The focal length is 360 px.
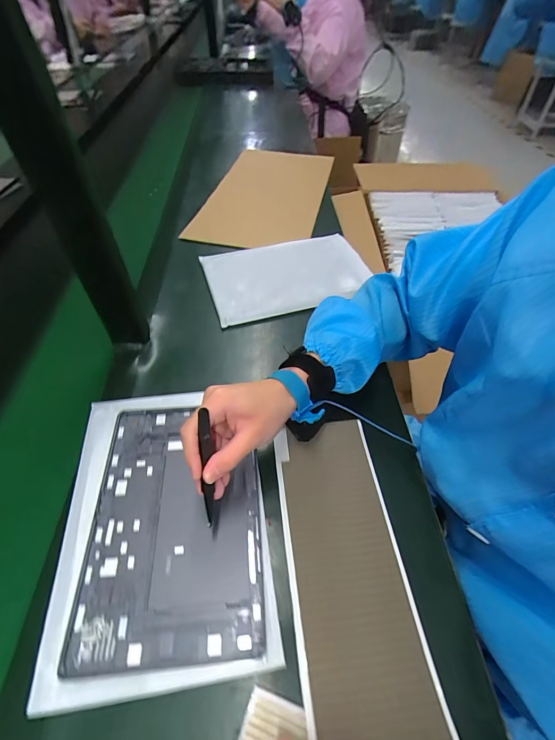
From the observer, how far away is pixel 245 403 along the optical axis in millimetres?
328

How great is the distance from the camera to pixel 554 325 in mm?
244

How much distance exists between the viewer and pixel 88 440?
0.42 m

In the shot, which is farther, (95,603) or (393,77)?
(393,77)

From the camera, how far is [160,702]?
28.4 cm

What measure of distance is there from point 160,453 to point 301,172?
37.21 inches

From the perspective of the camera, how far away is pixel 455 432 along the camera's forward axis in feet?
1.14

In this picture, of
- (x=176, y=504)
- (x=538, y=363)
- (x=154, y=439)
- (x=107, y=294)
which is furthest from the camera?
(x=107, y=294)

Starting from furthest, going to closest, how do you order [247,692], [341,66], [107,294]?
[341,66] → [107,294] → [247,692]

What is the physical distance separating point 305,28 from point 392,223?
41.58 inches

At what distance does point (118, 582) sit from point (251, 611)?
12.6 centimetres

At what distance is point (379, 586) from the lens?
0.38 m

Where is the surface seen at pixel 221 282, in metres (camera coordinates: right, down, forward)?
(-0.095, -0.150, 0.609)

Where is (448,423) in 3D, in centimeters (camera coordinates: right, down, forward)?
(17.0, 5.3, 35.4)

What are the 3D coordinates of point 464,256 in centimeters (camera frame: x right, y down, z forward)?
(18.0, -11.0, 34.4)

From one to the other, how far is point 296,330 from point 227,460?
289 mm

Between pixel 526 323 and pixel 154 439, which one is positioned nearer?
pixel 526 323

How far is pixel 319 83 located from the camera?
1616 millimetres

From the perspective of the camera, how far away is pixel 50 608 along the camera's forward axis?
0.32 meters

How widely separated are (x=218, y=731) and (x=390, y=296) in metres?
0.42

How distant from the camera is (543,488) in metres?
0.26

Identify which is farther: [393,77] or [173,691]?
[393,77]

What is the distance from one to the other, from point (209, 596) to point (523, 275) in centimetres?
37.0
